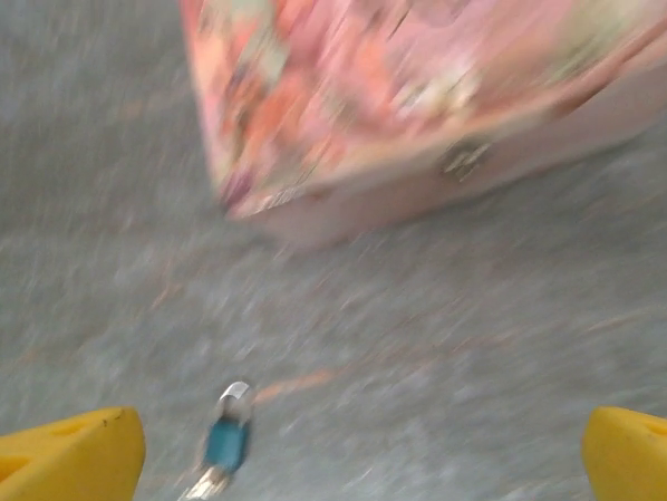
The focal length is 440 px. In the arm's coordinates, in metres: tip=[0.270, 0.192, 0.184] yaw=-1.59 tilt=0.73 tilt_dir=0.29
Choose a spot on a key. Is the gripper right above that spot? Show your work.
Key: at (205, 483)
Where the gripper would land: (437, 390)
Offset right in the picture ≈ -0.147 m
Offset up in the picture ≈ -0.060 m
Picture right, in the arm's axes = (cos(yaw), sin(yaw)) = (cos(-1.59), sin(-1.59)) = (-0.019, -1.000)
Picture up, in the arm's axes = (-sin(yaw), cos(yaw)) = (1.000, -0.019)
Move = offset right · picture right + offset up · picture up = -0.147 · (-0.019, -1.000) + (-0.060) · (1.000, -0.019) = (-0.057, 0.148) m
New position = tip + move = (0.270, 0.192) + (-0.057, 0.148) = (0.213, 0.340) m
Length of the move = √((-0.057)² + 0.148²) = 0.159 m
Lined up (within 0.02 m)? 0.159 ≥ 0.02, so no
